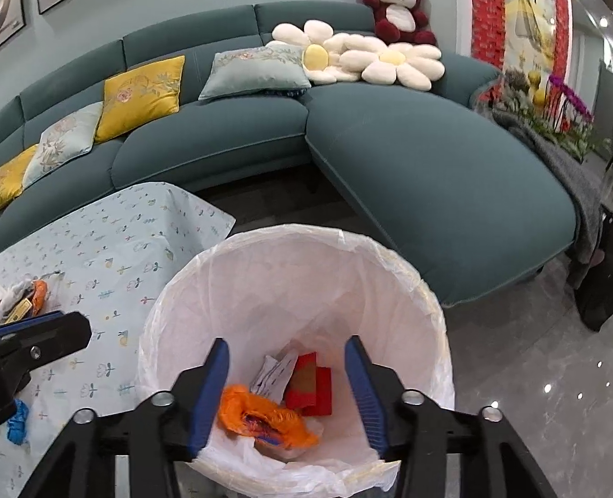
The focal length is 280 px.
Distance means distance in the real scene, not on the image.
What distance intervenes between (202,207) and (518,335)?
36.76 inches

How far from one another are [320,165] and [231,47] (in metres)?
0.91

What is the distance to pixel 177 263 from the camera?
1.093ft

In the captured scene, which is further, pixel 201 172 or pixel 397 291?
pixel 201 172

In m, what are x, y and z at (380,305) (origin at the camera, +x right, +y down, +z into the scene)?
(0.079, 0.059, 0.286)

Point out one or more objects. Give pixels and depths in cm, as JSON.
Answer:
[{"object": "red box", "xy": [310, 386], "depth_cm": 37.0}, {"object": "bin", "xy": [439, 315], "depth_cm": 20.9}, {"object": "white paper", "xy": [273, 373], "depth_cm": 38.5}, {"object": "green sofa", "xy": [420, 162], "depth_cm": 53.4}, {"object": "orange bag", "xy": [263, 416], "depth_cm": 30.4}]

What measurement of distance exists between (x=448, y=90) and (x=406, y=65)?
223 mm

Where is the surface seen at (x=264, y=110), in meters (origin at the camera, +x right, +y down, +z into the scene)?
(-0.134, -0.476, 0.867)

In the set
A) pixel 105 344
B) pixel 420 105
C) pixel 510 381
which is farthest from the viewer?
pixel 420 105

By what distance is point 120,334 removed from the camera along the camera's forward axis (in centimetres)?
22.8

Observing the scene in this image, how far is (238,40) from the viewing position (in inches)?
44.13

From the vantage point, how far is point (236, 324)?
32.7cm

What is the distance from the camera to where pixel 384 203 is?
537mm

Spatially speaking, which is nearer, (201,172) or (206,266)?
(206,266)

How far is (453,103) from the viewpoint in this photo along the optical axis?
89.8cm

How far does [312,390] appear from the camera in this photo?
0.36 m

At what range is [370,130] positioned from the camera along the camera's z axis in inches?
25.90

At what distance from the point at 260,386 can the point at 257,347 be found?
5.9cm
